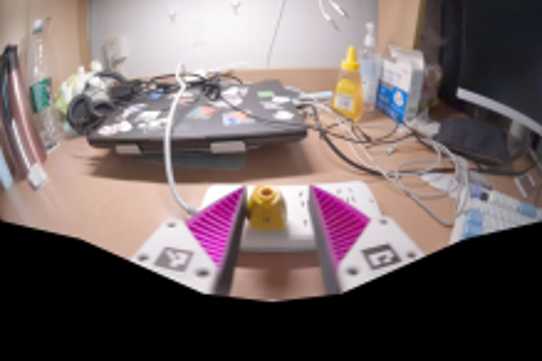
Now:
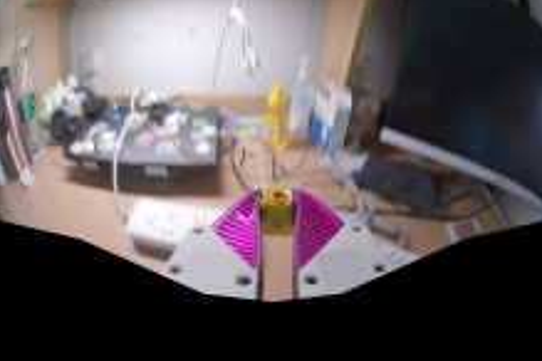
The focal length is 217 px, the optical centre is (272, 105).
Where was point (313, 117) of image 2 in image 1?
[381, 86]
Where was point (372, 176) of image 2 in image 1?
[455, 137]
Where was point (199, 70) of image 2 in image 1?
[244, 49]
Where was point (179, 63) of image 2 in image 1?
[222, 42]
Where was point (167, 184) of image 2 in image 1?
[236, 168]
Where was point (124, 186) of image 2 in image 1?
[178, 173]
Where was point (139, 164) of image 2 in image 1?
[203, 138]
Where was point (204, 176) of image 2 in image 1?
[285, 153]
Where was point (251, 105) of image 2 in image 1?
[311, 79]
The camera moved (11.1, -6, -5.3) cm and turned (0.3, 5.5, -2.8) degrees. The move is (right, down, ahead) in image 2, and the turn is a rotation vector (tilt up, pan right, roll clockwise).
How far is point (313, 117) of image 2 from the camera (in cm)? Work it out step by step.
Match in image 1: (381, 86)
Lens distortion: too large to triangulate
Depth by eye ≈ 54.7 cm
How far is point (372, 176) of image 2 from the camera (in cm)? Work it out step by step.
Match in image 1: (455, 137)
Lens distortion: too large to triangulate
Depth by eye ≈ 36.6 cm
